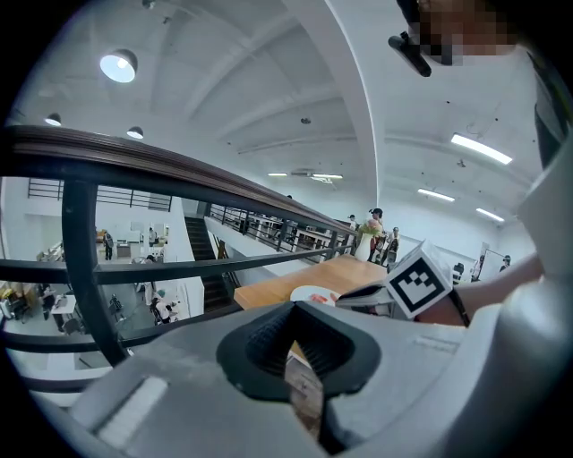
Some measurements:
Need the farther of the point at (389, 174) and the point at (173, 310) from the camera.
point at (389, 174)
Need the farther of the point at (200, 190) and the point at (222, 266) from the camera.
point at (222, 266)
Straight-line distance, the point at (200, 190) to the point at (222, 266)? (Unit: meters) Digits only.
0.20
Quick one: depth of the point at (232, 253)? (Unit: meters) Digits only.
4.40
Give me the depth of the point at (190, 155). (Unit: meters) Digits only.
3.90
